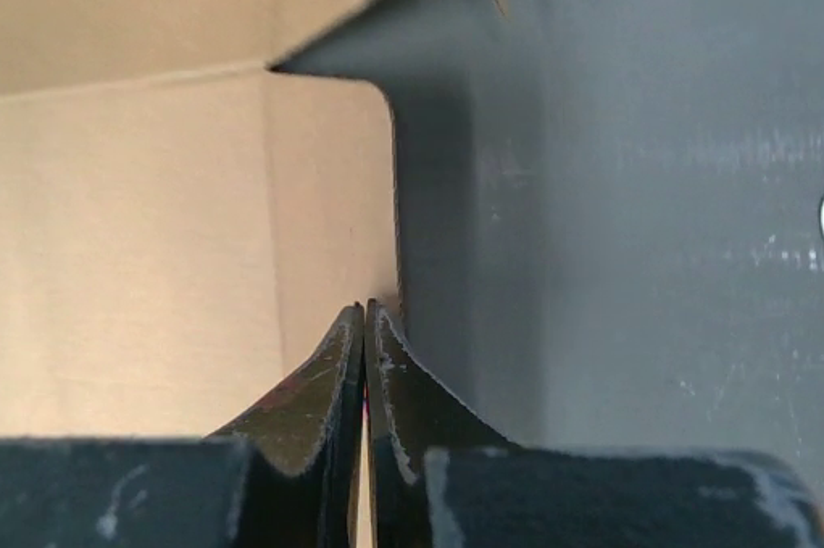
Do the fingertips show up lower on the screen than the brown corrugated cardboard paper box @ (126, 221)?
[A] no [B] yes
[B]
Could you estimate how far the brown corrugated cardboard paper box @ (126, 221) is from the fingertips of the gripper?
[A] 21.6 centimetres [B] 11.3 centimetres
[B]
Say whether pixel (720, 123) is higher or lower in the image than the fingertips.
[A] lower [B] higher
[B]
